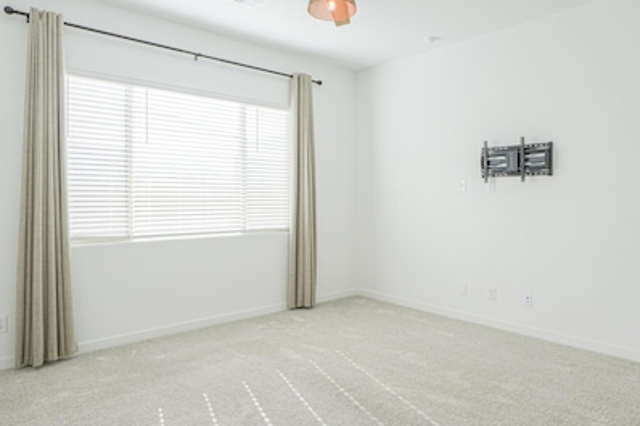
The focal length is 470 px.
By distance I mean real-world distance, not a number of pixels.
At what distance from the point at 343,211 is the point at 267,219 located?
3.50 feet

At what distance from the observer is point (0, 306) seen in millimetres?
3633

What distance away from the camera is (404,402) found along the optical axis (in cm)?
292

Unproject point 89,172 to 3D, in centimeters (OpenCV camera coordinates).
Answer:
(-190, -35, 401)

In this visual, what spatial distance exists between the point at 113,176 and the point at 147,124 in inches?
21.7

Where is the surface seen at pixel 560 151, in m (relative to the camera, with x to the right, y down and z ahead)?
(2.11, -0.54, 3.91)

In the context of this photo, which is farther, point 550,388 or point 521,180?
point 521,180

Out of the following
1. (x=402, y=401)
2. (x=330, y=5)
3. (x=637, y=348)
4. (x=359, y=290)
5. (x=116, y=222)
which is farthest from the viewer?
(x=359, y=290)

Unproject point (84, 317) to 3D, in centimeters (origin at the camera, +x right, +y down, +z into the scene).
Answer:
(-190, 84, 400)

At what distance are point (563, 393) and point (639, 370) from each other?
0.81m

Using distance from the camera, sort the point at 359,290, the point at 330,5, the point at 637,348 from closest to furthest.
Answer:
the point at 330,5
the point at 637,348
the point at 359,290

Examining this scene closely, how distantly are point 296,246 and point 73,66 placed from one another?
272 cm

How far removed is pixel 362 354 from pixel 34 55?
3.40 m

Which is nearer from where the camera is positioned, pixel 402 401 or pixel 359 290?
pixel 402 401

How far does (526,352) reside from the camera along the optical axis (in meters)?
3.75

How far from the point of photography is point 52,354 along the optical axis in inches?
146

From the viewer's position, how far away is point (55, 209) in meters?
3.68

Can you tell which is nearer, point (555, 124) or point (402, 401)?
point (402, 401)

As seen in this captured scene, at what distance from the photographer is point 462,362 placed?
359 cm

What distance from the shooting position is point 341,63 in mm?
5583

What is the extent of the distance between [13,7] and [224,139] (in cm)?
198

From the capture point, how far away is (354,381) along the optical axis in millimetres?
3274

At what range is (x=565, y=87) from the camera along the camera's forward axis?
384 cm
